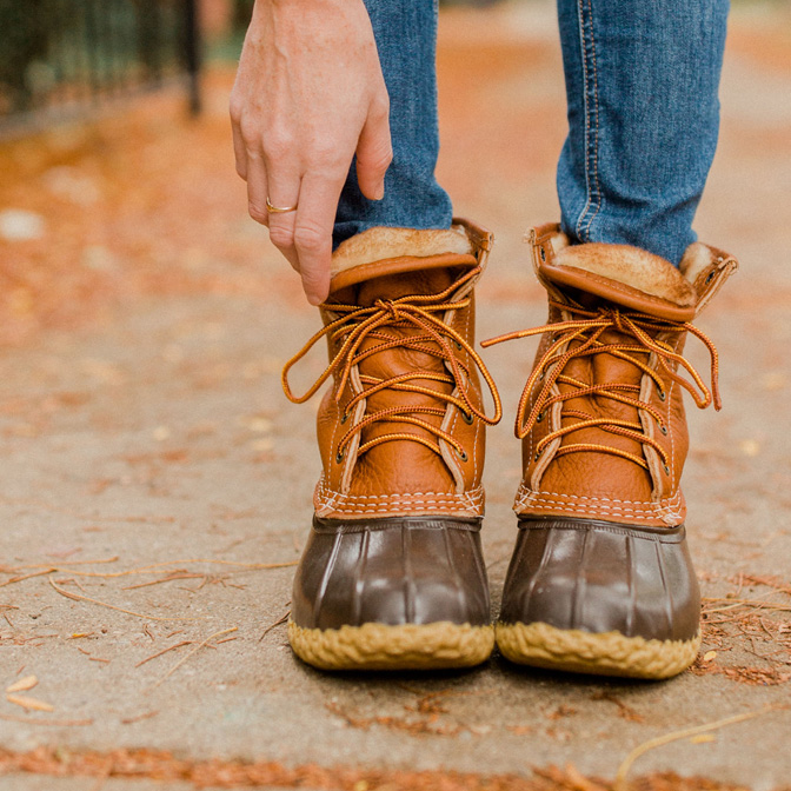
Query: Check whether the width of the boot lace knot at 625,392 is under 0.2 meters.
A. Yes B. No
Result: A. Yes
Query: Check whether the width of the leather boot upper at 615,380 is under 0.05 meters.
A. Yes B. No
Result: B. No
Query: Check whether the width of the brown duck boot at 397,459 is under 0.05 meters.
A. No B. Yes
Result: A. No
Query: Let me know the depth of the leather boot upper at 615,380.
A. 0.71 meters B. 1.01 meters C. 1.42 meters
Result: B. 1.01 meters
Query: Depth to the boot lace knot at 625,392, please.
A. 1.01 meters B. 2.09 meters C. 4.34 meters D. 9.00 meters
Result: A. 1.01 meters
